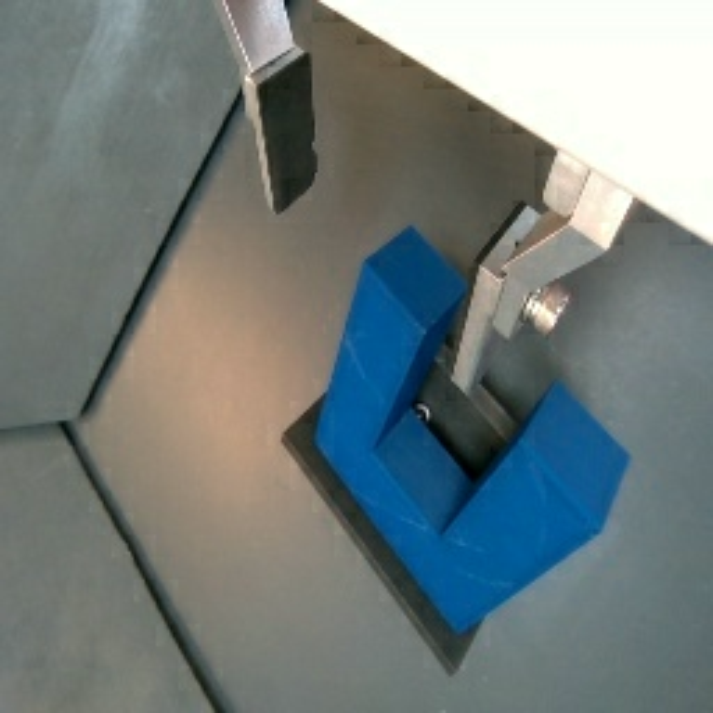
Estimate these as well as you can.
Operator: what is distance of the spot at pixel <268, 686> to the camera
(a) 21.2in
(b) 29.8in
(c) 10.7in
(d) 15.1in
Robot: c
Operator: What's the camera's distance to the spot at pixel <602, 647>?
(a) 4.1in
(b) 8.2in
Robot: b
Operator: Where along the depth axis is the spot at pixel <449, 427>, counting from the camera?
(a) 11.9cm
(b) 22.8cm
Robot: b
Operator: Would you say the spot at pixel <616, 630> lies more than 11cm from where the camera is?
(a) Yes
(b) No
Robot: a
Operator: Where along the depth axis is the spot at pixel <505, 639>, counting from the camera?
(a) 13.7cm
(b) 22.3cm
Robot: b
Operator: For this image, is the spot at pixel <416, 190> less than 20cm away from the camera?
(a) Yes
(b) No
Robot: b
